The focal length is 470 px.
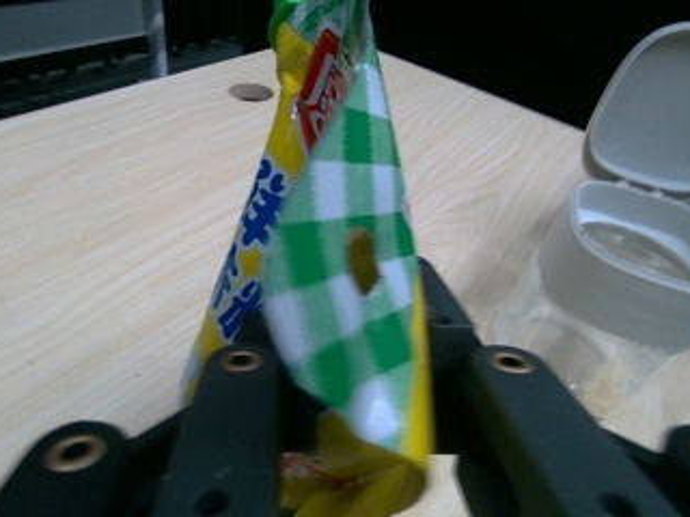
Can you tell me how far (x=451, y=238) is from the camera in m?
0.37

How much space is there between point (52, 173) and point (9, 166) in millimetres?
34

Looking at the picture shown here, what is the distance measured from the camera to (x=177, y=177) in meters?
0.37

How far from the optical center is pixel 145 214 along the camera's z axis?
332 mm

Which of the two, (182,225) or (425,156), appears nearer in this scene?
(182,225)

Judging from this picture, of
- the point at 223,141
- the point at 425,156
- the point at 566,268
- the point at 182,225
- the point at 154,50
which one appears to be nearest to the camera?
the point at 566,268

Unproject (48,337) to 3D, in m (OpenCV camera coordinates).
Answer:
(-0.162, 0.043, 0.243)

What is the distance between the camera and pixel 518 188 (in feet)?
1.46

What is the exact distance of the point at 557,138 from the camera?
539 mm

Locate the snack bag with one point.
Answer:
(335, 216)

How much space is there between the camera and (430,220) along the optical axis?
386 millimetres

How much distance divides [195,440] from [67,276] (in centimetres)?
26.8

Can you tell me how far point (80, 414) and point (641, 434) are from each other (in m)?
0.29

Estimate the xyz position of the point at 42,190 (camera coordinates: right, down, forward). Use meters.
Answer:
(-0.226, -0.051, 0.330)

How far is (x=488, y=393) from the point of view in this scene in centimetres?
6.7

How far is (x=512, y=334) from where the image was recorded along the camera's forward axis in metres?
0.30

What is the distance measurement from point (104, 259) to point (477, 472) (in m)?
0.28

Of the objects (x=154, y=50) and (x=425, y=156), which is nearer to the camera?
(x=425, y=156)
